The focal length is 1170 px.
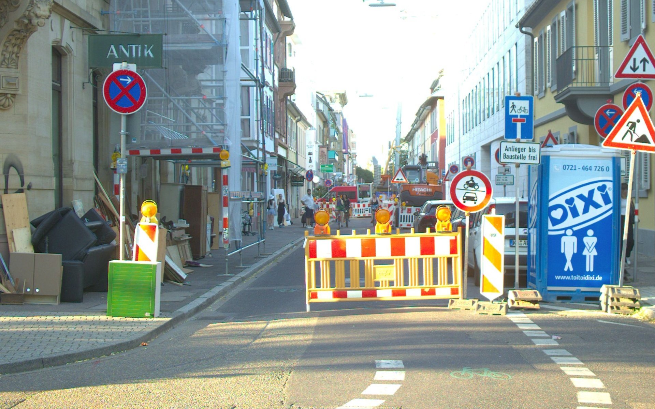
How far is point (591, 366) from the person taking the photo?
1068 cm

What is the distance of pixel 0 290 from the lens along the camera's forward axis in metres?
16.1

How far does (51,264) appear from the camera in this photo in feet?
53.7

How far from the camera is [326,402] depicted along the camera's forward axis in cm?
869

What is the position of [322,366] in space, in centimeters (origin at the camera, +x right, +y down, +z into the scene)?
(-3, 149, 1051)

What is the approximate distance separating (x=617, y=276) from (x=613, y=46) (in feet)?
52.1

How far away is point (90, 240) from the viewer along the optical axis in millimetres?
16928

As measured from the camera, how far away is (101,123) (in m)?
21.0

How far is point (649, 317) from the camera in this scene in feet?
50.2

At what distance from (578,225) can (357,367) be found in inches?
290

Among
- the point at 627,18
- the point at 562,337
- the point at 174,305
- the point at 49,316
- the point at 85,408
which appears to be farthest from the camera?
the point at 627,18

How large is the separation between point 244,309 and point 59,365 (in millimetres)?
6110

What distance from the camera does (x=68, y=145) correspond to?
19650 mm

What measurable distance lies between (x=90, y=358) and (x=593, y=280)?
8.26 metres

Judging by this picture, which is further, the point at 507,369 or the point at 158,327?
the point at 158,327

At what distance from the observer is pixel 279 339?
12957mm

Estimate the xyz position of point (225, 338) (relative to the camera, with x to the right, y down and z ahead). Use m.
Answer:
(-1.12, 1.55, 13.11)

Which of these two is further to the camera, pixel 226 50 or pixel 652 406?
pixel 226 50

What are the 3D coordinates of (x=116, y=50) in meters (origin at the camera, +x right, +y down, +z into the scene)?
(-3.64, -2.59, 20.40)

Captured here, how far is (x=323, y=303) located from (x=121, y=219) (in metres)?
6.53

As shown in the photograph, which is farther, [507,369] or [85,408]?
[507,369]

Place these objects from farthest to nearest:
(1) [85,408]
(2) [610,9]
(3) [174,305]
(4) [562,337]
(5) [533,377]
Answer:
(2) [610,9], (3) [174,305], (4) [562,337], (5) [533,377], (1) [85,408]

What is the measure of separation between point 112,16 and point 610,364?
14.3 m
